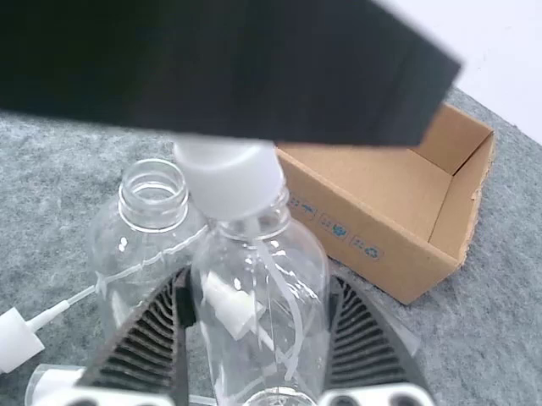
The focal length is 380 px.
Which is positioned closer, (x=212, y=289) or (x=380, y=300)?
(x=212, y=289)

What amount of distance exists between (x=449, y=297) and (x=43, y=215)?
0.25 meters

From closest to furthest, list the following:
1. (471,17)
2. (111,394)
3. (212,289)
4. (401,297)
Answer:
(111,394)
(212,289)
(401,297)
(471,17)

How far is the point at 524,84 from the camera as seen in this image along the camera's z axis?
1.284 ft

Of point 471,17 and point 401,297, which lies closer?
point 401,297

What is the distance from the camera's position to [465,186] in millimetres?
284

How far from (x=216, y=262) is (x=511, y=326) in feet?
0.76

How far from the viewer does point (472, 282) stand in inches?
10.36

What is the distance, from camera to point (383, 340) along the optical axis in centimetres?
9.2

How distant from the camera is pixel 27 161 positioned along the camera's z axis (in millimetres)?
237

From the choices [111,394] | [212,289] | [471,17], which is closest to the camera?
[111,394]

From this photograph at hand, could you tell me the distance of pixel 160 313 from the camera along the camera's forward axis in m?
0.10

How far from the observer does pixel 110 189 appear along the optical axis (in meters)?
0.24

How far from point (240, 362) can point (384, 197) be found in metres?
0.21

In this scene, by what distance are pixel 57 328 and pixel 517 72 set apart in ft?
1.47

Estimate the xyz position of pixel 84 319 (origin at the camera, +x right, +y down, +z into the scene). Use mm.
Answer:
(-98, 58, 192)

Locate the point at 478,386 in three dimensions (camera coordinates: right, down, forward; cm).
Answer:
(11.5, 10.6, 22.0)

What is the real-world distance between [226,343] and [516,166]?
0.35 m

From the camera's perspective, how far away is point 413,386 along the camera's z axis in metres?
0.08

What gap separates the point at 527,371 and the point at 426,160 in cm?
17.7

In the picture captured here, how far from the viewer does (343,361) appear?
8.8 cm

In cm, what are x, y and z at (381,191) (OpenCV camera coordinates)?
(8.0, -0.9, 30.0)

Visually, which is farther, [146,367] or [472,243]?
[472,243]
